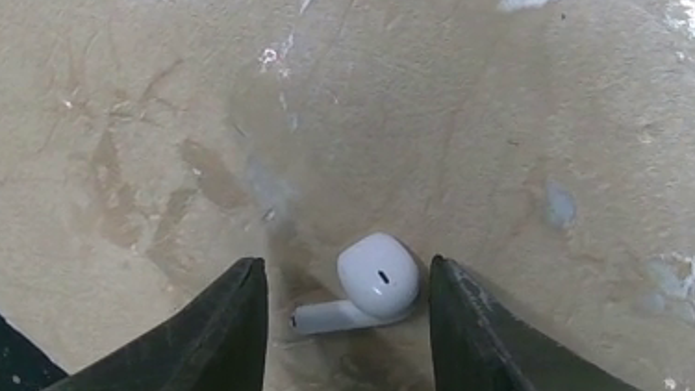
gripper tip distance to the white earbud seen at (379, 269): 0.8 centimetres
